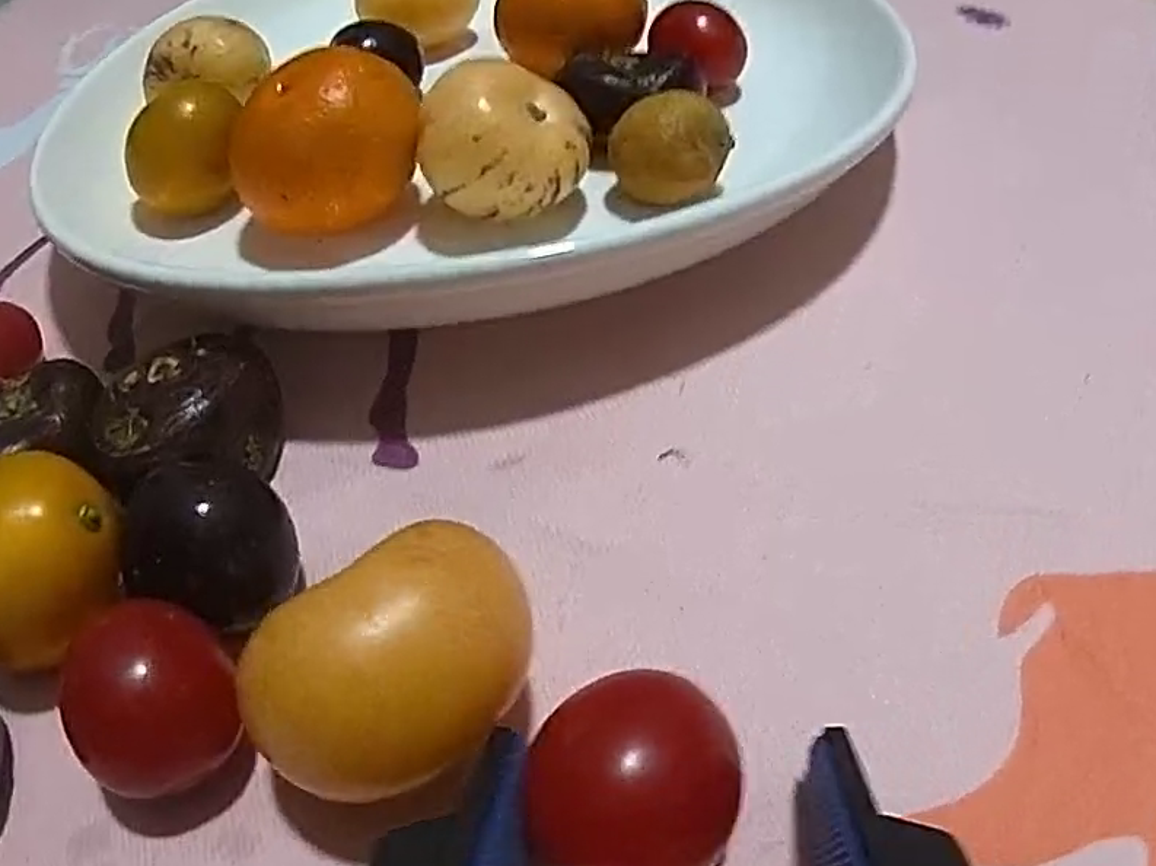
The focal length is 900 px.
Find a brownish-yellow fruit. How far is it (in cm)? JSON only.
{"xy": [388, 668], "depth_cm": 10.6}
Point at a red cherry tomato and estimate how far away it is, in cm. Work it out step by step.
Location: (631, 786)
Opposite edges: (525, 788), (739, 788)
Size in the image = 739 - 525 = 214 px
Physical size ≈ 2.7 cm
Distance = focal length * physical size / size in the image = 900 * 2.7 / 214 = 11.4 cm
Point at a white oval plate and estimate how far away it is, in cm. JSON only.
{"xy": [825, 89], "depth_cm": 23.5}
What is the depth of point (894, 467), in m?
0.17
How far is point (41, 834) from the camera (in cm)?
11.7
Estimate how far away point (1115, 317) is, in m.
0.20
